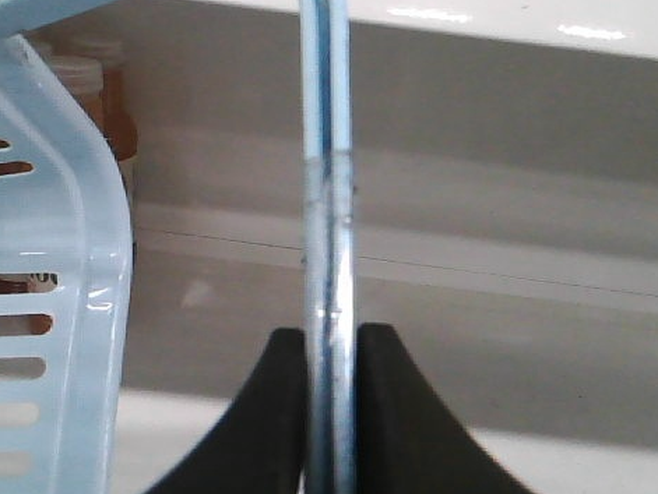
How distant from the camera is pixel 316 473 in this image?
0.09 meters

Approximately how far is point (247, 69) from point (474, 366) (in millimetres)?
275

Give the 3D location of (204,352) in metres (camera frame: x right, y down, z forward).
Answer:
(-0.085, 0.072, 0.483)

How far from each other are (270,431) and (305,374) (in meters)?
0.01

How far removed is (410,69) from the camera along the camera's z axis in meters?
0.50

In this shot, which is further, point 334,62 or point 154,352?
point 154,352

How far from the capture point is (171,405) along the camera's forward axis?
433 mm

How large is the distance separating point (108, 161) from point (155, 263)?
0.35 metres

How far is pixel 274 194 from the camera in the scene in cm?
56.5

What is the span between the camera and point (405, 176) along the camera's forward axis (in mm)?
546

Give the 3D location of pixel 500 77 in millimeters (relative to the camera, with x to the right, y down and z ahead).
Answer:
(126, -125, 499)

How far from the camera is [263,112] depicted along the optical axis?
0.52 meters

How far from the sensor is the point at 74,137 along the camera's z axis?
21.9cm

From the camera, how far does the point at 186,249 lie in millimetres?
592

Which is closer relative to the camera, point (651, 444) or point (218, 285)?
point (651, 444)

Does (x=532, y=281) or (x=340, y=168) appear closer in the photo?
(x=340, y=168)

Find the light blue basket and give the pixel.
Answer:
(6,314)

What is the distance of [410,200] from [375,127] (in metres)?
0.07
